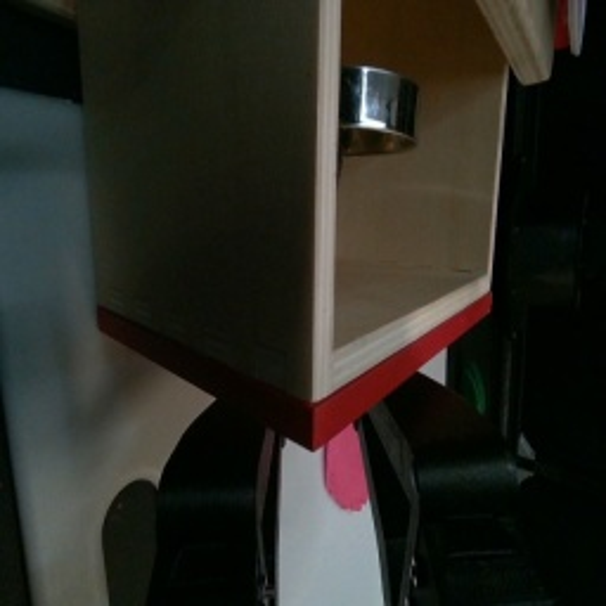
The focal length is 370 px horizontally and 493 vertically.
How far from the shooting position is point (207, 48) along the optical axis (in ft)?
0.237

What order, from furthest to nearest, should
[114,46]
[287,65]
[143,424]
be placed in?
[143,424]
[114,46]
[287,65]

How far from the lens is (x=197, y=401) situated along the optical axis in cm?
14.1

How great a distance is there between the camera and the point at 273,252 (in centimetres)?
6.7

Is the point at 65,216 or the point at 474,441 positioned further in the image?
the point at 65,216

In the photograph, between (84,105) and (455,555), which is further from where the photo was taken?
(84,105)

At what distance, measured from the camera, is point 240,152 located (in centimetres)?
7.0

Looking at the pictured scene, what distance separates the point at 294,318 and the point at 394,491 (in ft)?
0.210

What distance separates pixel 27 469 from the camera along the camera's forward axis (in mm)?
102

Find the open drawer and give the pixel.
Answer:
[214,216]

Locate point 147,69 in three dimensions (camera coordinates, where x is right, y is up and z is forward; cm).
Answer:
(-3.6, 4.0, 8.4)

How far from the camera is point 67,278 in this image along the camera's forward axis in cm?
10.6

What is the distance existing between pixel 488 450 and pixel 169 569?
6.4 cm

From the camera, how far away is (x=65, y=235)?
0.104 metres

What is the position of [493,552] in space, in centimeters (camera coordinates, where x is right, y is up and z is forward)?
(3.5, -3.4, 6.7)

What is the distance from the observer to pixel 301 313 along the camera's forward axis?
2.55 inches

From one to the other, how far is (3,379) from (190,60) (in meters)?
0.079
